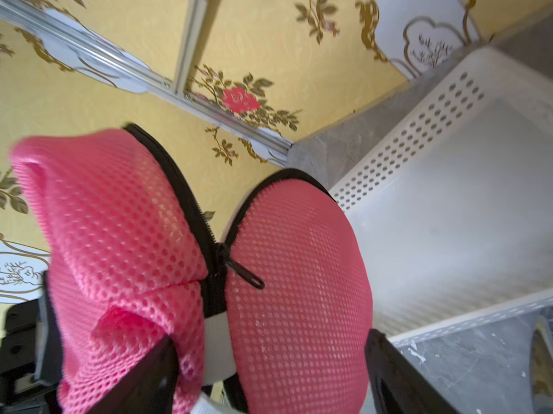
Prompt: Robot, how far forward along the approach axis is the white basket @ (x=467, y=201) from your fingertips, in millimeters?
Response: About 219 mm.

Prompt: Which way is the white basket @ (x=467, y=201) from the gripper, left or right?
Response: Right.

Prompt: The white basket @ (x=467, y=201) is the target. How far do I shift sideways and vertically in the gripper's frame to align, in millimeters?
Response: Right 258 mm and down 43 mm.

